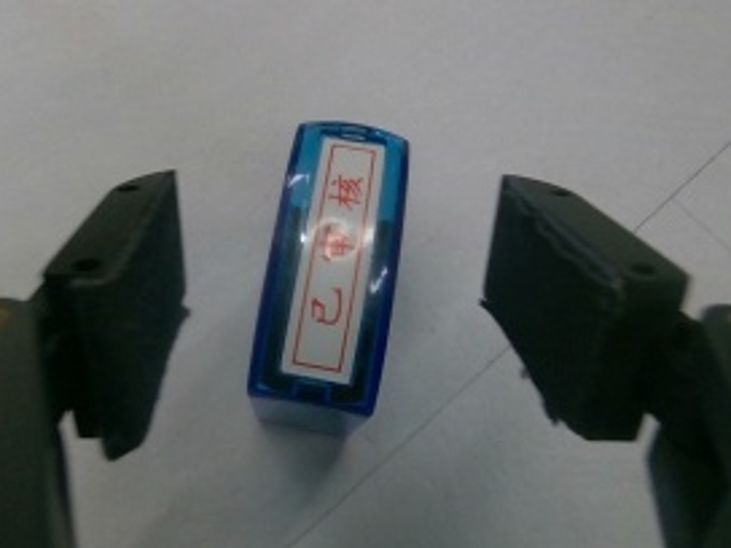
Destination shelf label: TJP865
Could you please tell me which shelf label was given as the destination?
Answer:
The destination shelf label is TJP865.
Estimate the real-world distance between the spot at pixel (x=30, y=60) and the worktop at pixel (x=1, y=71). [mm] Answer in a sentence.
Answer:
A straight line from the spot at pixel (x=30, y=60) to the worktop at pixel (x=1, y=71) would be 9 mm long.
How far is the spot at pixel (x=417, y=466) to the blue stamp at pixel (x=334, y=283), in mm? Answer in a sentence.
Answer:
The real-world distance between the spot at pixel (x=417, y=466) and the blue stamp at pixel (x=334, y=283) is approximately 50 mm.
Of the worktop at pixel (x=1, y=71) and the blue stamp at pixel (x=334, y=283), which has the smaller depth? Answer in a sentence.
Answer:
Between the worktop at pixel (x=1, y=71) and the blue stamp at pixel (x=334, y=283), the lens is nearest to the blue stamp.
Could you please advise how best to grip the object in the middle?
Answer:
Gently, by its two long sides.
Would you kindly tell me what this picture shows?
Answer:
A blue stamp with a label of Chinese characters sits on a pale surface between two dark gripper fingers.
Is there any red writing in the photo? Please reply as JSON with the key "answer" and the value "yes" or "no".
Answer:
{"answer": "yes"}
